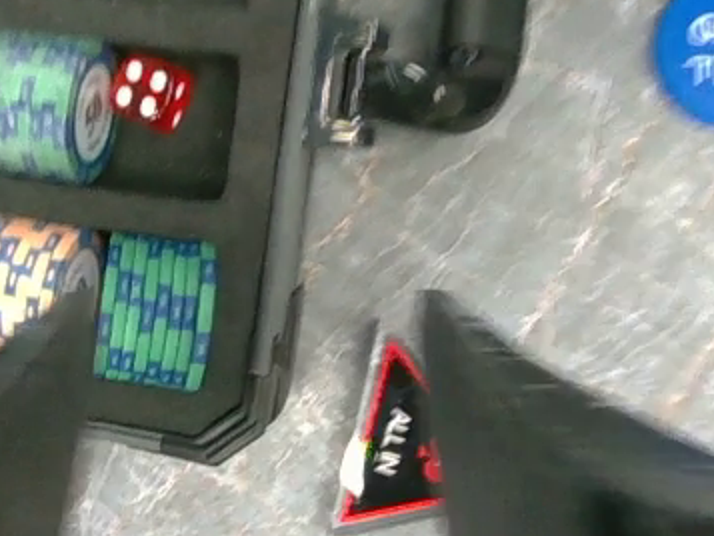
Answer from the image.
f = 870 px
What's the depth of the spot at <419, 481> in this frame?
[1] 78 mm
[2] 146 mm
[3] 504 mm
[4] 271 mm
[4] 271 mm
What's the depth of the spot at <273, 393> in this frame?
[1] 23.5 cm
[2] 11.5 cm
[1] 23.5 cm
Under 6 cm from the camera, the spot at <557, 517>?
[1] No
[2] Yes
[1] No
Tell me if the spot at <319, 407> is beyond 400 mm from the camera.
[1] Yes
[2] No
[2] No
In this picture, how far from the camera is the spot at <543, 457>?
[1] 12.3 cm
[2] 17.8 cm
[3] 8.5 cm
[3] 8.5 cm
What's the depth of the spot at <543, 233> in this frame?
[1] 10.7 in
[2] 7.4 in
[1] 10.7 in
